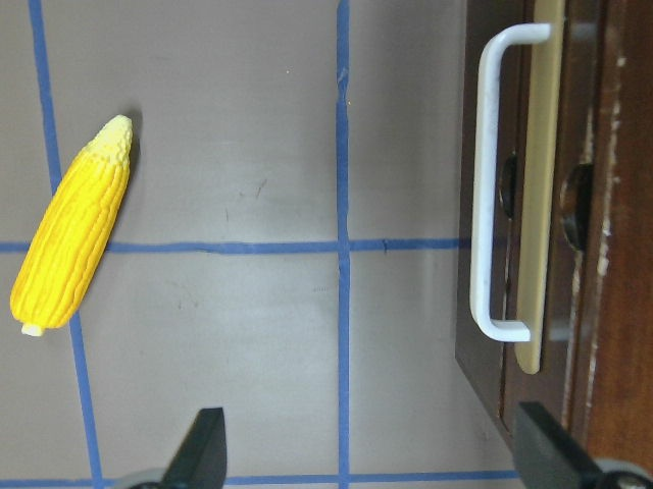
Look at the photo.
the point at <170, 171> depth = 403 mm
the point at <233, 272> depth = 424 mm
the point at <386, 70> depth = 387 mm
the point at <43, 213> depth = 409 mm
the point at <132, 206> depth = 409 mm
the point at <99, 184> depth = 364 mm
